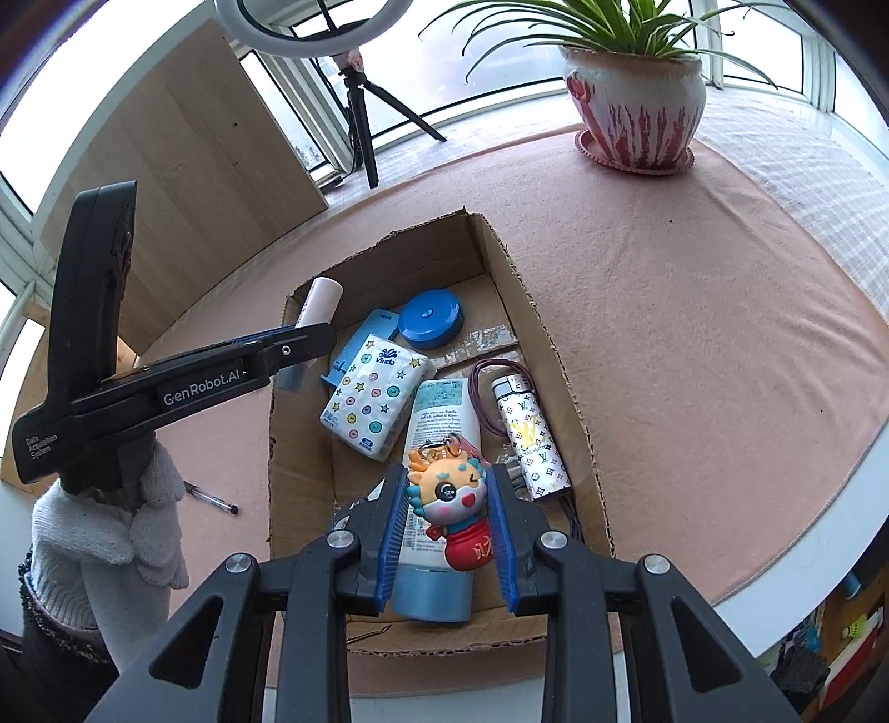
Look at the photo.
Would you say the white patterned lighter is wider than 0.98 cm?
Yes
Suppose the cardboard box at 455,252 doesn't move. Would the keychain doll have to travel farther from the camera or closer to the camera to reach it?
Farther
To be placed on the keychain doll, does the cardboard box at 455,252 have to go down or up in the frame?
Down
On the screen, to get to the white patterned lighter, which vertical direction does the cardboard box at 455,252 need to take?
Down
Does sliding the cardboard box at 455,252 across to the white patterned lighter bring it closer to the camera or take it farther from the camera?
Closer
